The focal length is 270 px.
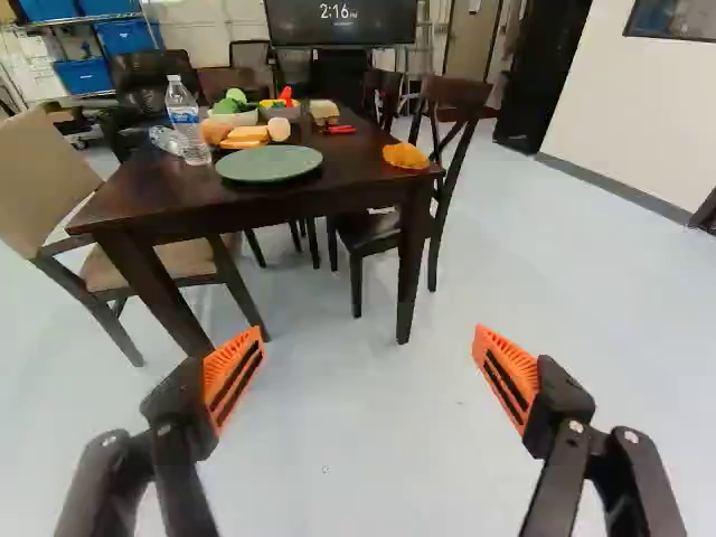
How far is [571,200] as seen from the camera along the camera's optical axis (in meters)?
2.142

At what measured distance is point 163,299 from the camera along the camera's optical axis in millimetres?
621

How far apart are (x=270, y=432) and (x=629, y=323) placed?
1.558 m

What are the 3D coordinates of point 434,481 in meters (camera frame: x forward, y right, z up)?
(0.747, 0.187, -0.575)

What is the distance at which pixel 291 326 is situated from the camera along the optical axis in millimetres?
1156

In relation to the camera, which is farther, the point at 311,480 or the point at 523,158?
the point at 523,158

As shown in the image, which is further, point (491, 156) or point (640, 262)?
point (491, 156)

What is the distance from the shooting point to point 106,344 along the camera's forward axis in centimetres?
107.0

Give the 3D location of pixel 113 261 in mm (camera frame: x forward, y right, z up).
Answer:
(520, -505, 34)

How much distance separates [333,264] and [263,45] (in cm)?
273.6

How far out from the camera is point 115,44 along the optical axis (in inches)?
98.78

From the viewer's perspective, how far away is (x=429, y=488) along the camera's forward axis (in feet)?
2.402

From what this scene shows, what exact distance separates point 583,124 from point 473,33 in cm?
310.8

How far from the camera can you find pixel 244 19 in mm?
3120

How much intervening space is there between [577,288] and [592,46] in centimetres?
235.7

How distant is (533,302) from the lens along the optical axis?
1.279 meters

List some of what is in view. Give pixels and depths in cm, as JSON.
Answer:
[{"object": "green plate", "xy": [267, 163], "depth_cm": 67.1}, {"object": "counter", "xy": [144, 192], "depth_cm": 54.5}]

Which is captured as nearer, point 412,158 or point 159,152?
point 412,158
